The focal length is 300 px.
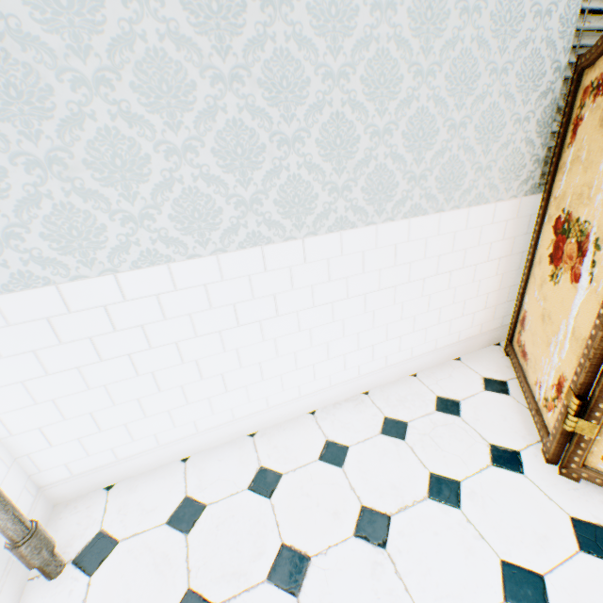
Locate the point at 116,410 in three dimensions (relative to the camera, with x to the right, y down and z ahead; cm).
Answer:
(-95, 56, 155)

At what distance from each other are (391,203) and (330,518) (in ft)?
5.32

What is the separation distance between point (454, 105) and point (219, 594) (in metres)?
2.49

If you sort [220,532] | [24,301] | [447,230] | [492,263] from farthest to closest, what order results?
[492,263], [447,230], [220,532], [24,301]

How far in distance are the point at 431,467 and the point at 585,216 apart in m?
1.45

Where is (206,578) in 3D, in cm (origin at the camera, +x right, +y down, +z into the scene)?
(-40, 118, 128)

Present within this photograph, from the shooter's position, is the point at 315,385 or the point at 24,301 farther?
the point at 315,385

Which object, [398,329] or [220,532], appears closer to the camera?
[220,532]

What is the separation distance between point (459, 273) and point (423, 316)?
0.37 m

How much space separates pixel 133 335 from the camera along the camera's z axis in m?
1.43

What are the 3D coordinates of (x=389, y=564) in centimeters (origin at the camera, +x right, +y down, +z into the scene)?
(37, 110, 126)

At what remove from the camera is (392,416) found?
1932mm

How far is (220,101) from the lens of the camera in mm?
1187

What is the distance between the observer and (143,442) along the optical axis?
1.68 meters

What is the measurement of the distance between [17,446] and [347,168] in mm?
2076

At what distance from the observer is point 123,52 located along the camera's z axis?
1.04 metres

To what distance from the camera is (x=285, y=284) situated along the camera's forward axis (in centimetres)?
160

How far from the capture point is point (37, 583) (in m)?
1.33

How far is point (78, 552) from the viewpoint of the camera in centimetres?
142

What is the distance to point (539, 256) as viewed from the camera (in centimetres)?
189

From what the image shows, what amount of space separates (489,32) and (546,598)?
243 centimetres

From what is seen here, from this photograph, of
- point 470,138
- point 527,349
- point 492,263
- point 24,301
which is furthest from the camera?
point 492,263

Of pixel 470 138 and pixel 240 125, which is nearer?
pixel 240 125
